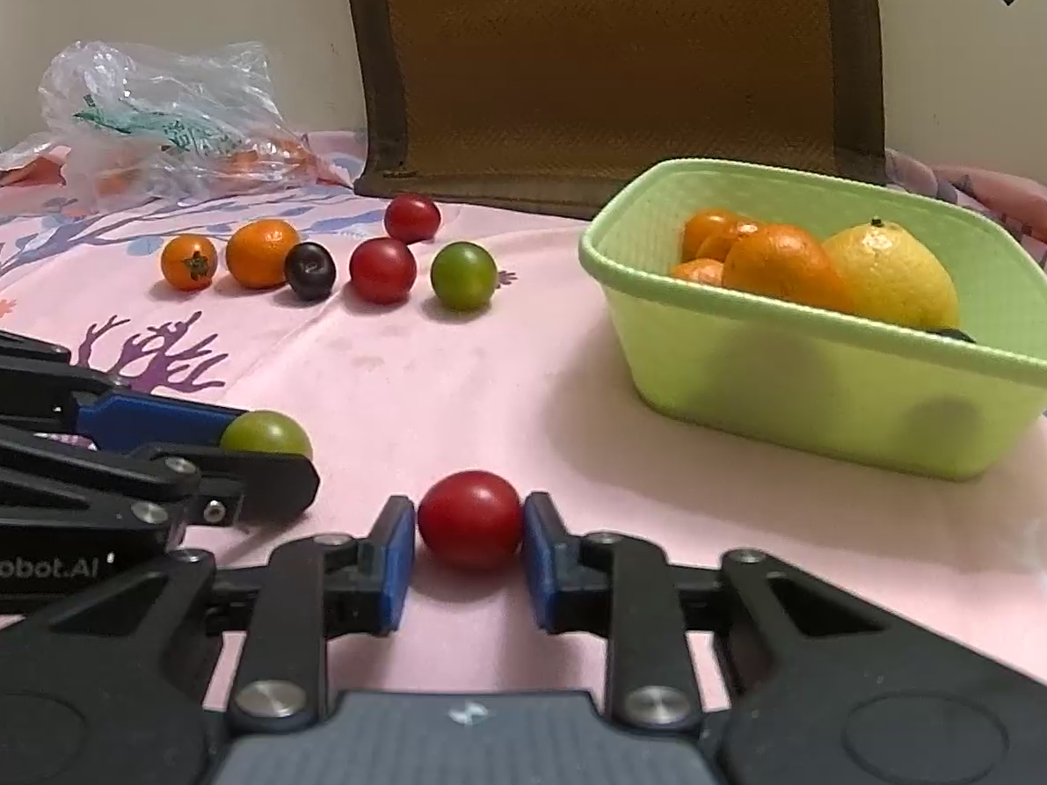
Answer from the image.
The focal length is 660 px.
From the camera's view, does putting your hand on the right side of the orange at (257,250) and pushing move the orange at (257,250) toward the green fruit at (461,270)?
(a) yes
(b) no
b

If a gripper meant to grasp the rightmost of the orange at (257,250) or the green fruit at (461,270) in the image slipped onto the other one, which did it end up grasping?
(a) the orange
(b) the green fruit
a

